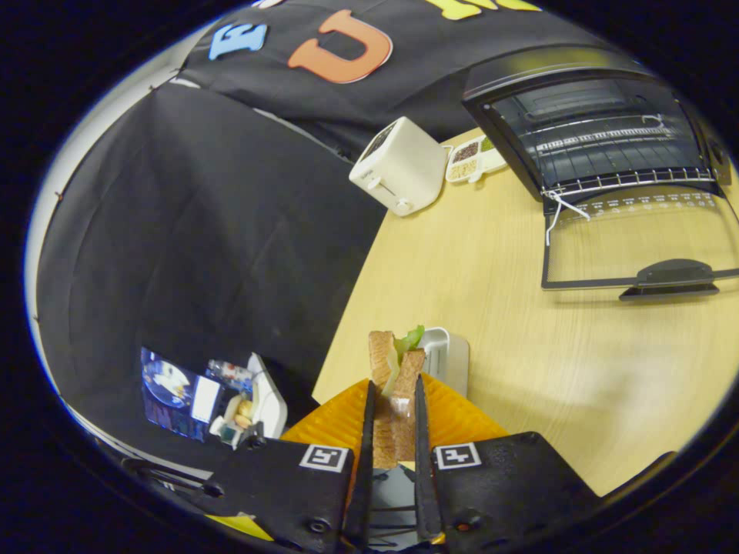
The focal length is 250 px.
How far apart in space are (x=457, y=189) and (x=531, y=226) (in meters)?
0.204

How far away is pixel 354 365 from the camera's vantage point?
0.424 meters

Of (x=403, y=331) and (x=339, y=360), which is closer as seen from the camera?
(x=403, y=331)

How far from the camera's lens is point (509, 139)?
0.603 ft

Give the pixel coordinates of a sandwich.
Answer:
[396, 385]

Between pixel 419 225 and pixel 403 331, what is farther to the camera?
pixel 419 225

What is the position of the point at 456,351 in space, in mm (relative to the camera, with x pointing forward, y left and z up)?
(245, -91, -90)

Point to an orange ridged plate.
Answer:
[461, 415]

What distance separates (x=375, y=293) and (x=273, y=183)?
24.95 inches

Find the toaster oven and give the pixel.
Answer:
[588,131]

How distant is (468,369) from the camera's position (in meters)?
0.248

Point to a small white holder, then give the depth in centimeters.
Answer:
(451, 355), 23.6 centimeters

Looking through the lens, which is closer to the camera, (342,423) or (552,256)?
(342,423)

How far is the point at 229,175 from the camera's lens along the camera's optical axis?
0.730 metres

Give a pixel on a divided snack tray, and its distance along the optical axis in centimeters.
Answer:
(475,159), 40.6 centimeters

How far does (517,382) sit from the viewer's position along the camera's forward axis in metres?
0.193

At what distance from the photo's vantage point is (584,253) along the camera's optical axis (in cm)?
19.6

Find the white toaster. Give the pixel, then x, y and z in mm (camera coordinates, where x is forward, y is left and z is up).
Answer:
[399,165], at (396, -47, 221)

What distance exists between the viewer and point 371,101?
0.575 m

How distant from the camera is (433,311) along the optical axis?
13.68 inches

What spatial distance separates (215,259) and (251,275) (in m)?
0.158

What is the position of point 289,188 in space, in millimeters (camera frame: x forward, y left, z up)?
(834, 294, 369)

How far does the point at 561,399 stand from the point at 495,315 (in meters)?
0.137
